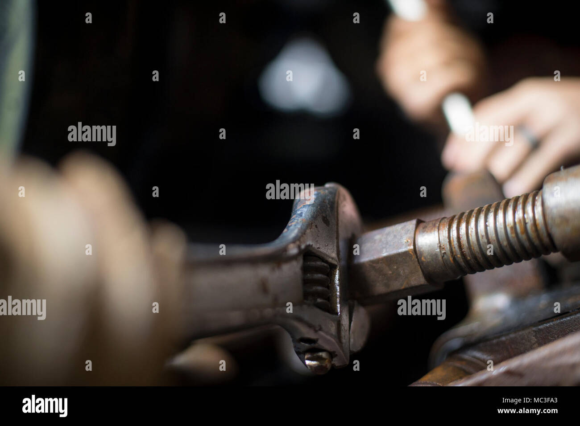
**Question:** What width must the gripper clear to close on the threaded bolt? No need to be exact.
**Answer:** 24 millimeters

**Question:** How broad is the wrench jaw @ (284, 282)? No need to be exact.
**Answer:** 74 millimeters

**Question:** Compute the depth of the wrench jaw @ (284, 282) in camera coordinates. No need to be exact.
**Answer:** 235 millimeters

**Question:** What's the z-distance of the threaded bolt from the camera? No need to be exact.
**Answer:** 245 millimeters

